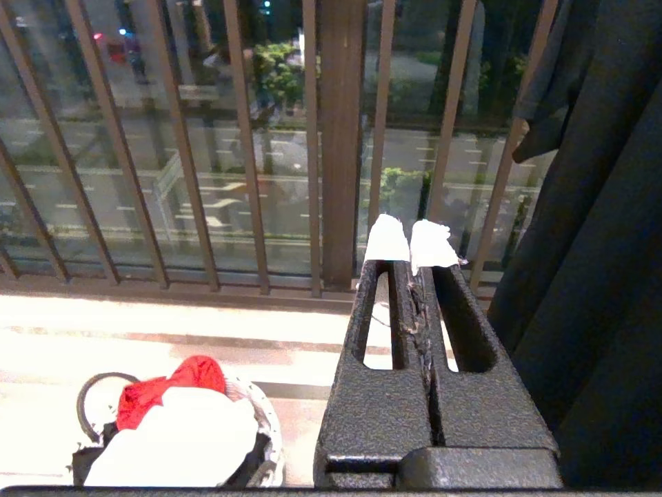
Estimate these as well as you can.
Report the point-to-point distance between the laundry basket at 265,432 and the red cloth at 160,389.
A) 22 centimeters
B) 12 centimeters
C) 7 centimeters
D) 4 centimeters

A

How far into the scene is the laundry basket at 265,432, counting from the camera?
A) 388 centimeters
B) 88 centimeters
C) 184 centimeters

B

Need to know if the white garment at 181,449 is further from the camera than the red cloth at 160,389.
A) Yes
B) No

B

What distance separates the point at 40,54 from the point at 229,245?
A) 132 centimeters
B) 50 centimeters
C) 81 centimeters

B

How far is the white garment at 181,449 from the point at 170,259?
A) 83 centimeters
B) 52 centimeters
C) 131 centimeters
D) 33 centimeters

B

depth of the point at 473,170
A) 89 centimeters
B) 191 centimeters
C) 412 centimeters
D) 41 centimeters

A

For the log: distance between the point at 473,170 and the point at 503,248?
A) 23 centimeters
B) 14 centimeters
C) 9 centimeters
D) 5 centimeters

A

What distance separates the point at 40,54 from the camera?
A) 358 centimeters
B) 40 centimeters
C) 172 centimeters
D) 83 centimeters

D

